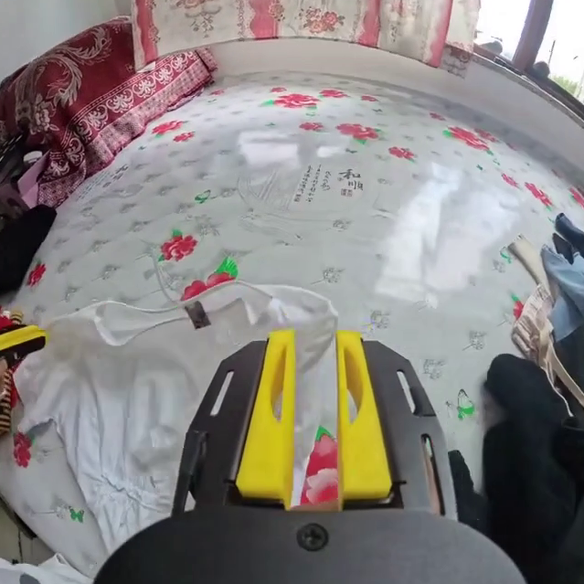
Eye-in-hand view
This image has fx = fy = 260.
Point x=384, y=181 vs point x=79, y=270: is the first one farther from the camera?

Yes.

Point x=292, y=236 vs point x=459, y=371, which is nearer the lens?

point x=459, y=371

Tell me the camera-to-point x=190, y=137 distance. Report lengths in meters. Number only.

0.94

